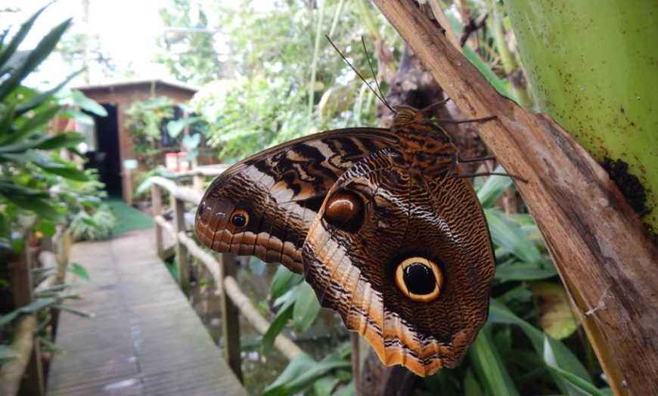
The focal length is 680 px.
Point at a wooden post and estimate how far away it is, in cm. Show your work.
Location: (230, 318)
Opposite edges: (225, 253), (240, 380)
Size in the image = √((240 - 225)² + (380 - 253)²) = 128 px
Physical size ≈ 79.2 cm
Depth = focal length × physical size / size in the image = 680 × 79.2 / 128 = 420.8 cm
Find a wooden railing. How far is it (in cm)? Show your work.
Location: (212, 266)
Opposite edges: (152, 178), (287, 358)
Size in the image = √((287 - 152)² + (358 - 178)²) = 225 px
Physical size ≈ 141.4 cm
Depth = focal length × physical size / size in the image = 680 × 141.4 / 225 = 427.3 cm
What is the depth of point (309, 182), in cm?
201.9
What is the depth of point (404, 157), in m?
1.904
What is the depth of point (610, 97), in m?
1.547
